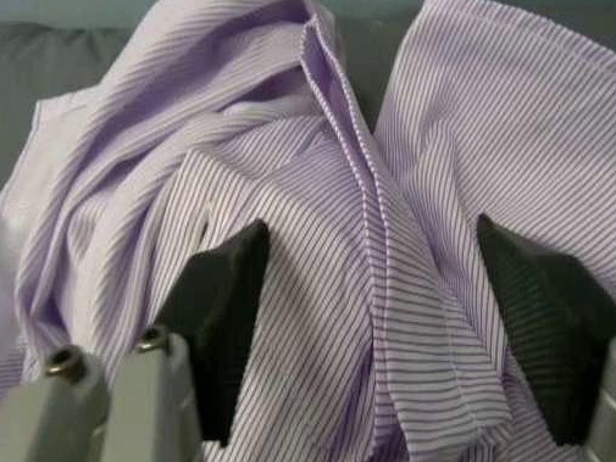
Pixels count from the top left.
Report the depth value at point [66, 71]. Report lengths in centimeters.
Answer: 49.7 centimeters
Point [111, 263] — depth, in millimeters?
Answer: 150 millimeters
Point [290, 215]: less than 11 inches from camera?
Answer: yes
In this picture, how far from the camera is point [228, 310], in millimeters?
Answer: 100 millimeters
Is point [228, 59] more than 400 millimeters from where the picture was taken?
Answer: no
